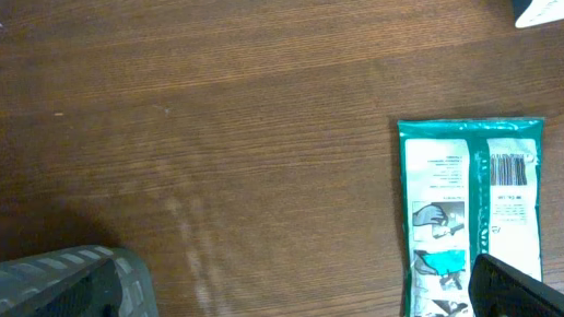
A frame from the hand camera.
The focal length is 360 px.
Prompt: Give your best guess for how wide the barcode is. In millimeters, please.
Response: 34

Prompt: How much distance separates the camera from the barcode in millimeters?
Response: 346

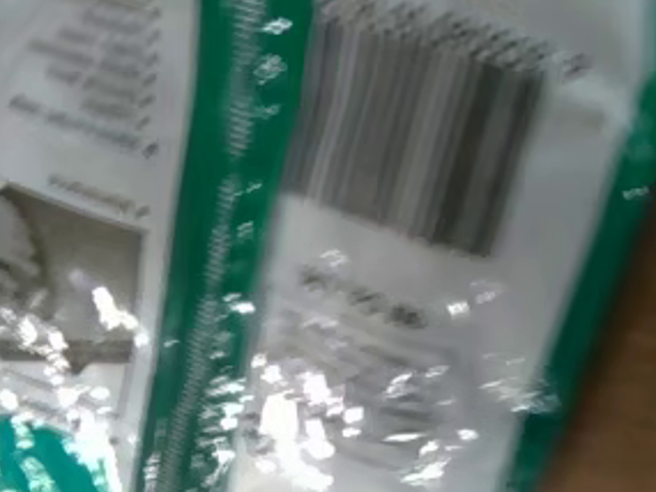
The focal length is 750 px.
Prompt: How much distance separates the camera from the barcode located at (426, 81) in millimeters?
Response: 107

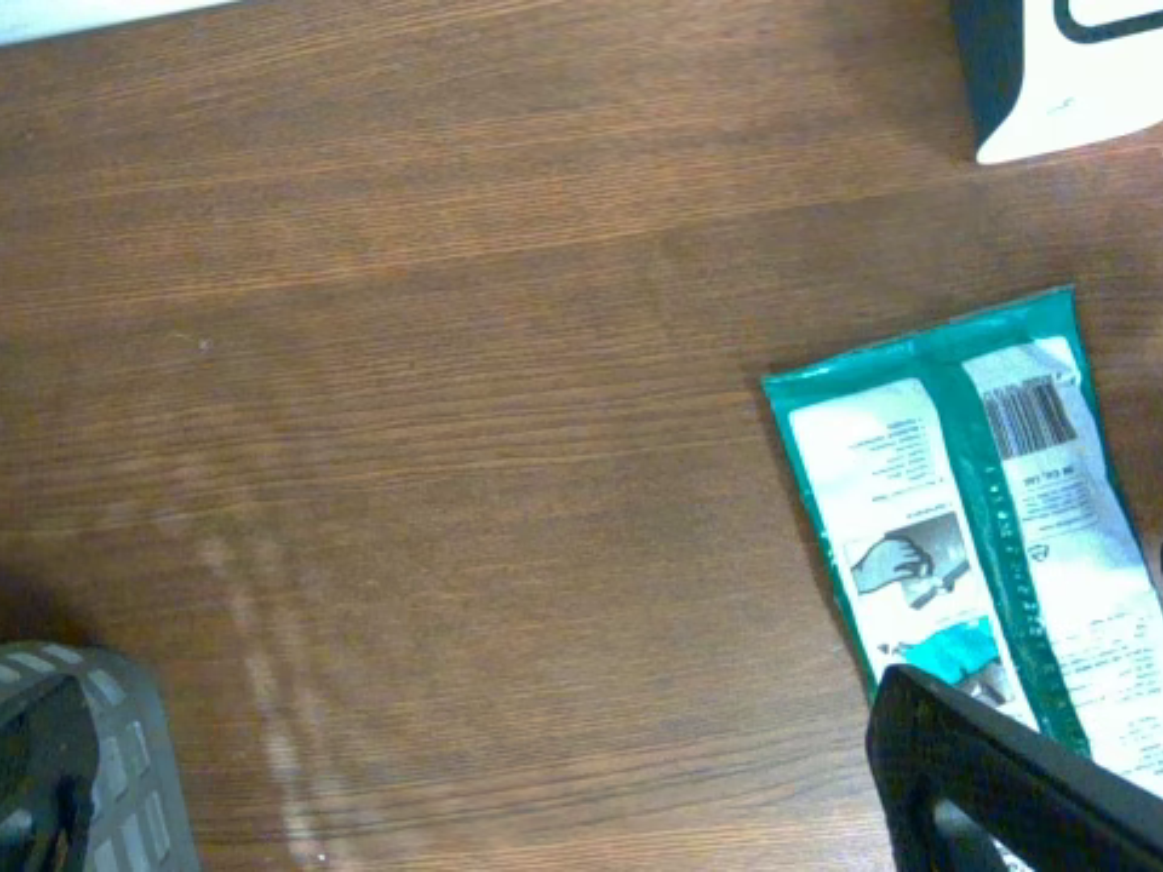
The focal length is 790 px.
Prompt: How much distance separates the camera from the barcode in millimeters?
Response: 348

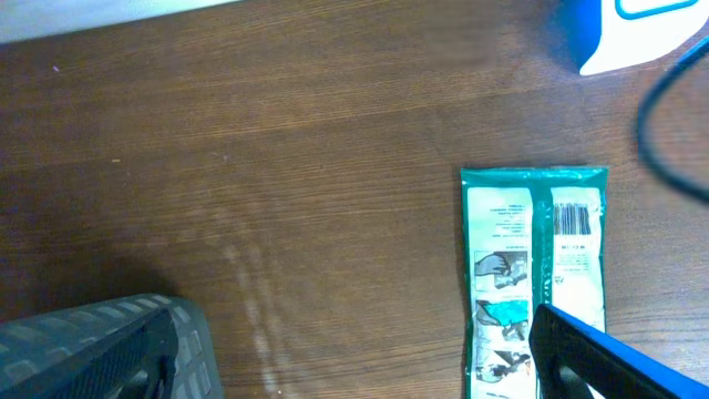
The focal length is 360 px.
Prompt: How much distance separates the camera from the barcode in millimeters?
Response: 346

